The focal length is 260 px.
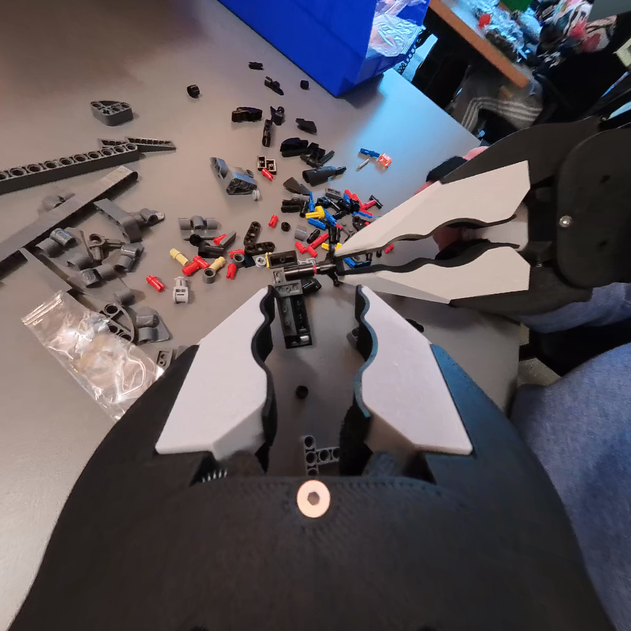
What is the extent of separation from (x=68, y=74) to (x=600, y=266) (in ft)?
1.22

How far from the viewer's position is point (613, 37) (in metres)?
0.97

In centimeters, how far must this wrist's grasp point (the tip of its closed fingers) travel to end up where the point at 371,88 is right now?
41.2

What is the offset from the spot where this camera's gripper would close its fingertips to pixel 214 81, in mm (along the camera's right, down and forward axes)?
(-100, -216, 110)

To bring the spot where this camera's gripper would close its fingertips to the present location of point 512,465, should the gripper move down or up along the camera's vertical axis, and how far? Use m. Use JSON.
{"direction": "down", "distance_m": 0.048}

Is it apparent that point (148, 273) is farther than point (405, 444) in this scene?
Yes

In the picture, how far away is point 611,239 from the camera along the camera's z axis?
0.13 meters

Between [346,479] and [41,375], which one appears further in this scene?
[41,375]

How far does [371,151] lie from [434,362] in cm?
30.5

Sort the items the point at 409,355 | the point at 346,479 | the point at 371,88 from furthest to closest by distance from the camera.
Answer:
the point at 371,88, the point at 409,355, the point at 346,479

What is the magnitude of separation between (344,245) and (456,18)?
1.51m

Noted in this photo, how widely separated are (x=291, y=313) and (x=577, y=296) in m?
0.15

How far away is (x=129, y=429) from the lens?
6.5 cm

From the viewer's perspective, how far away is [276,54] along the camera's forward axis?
12.99 inches

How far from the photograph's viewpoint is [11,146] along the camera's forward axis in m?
0.16

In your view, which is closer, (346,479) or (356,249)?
(346,479)

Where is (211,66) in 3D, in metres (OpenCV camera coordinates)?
(-0.106, -0.254, 0.270)

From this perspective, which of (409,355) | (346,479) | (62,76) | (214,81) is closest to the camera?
(346,479)

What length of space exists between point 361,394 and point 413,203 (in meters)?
0.11

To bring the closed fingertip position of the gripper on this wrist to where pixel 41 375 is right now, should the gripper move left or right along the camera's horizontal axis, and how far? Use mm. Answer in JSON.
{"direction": "left", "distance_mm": 127}

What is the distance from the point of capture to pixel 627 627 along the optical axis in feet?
0.39

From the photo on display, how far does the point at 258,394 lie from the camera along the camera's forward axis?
74 mm

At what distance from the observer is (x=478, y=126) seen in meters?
1.62

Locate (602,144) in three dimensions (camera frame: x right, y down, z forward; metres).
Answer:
(0.130, -0.077, 0.120)

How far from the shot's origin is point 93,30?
0.23 metres

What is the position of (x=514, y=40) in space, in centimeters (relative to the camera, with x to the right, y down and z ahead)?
(78.2, -108.4, 104.3)

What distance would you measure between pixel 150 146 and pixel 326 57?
25.3 centimetres
